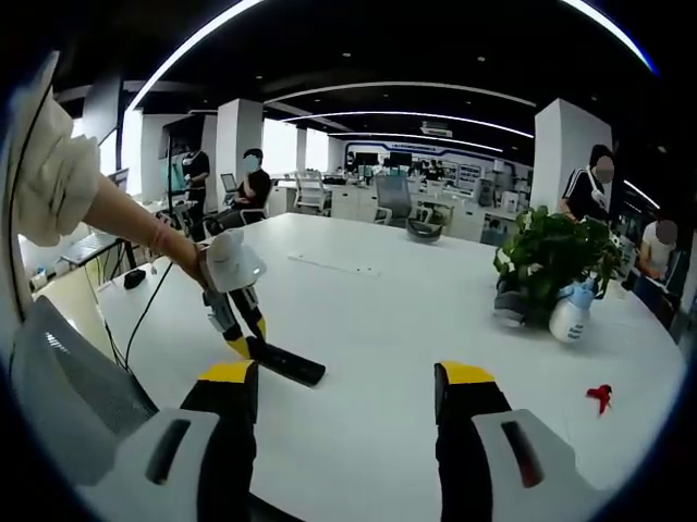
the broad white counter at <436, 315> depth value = 47.4 centimeters.
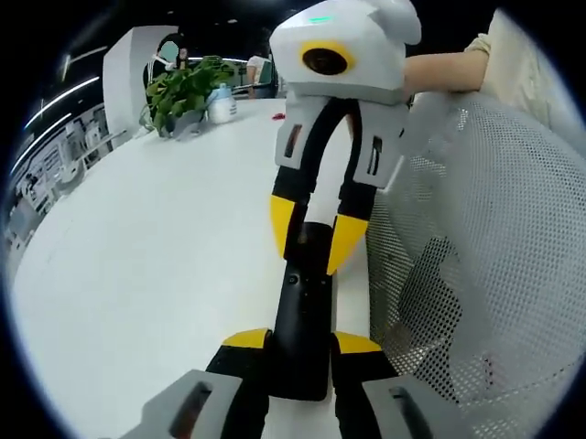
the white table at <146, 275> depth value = 14.6 centimeters.
